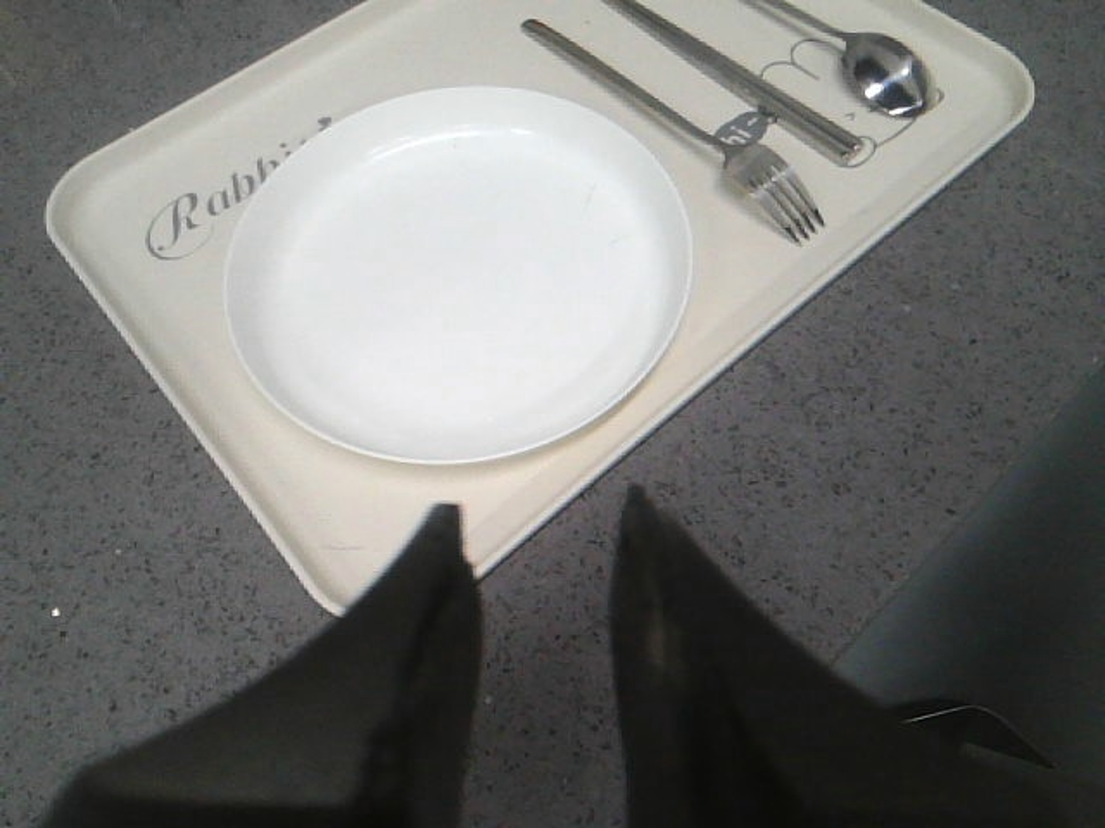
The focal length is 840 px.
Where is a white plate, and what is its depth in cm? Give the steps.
Pixel: (458, 275)
Endpoints: (227, 275), (689, 275)
Size in pixels = 689 − 227 = 462 px
Actual size ≈ 18.2 cm
Distance = focal length × actual size / size in pixels = 840 × 18.2 / 462 = 33.1 cm
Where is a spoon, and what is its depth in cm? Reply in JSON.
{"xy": [888, 76], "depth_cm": 38.8}
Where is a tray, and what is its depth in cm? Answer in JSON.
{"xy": [175, 185], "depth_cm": 38.6}
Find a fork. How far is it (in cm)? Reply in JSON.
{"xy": [753, 168], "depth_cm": 35.3}
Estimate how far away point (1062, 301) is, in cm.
33.3
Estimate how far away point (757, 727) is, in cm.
6.7
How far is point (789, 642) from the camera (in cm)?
8.6
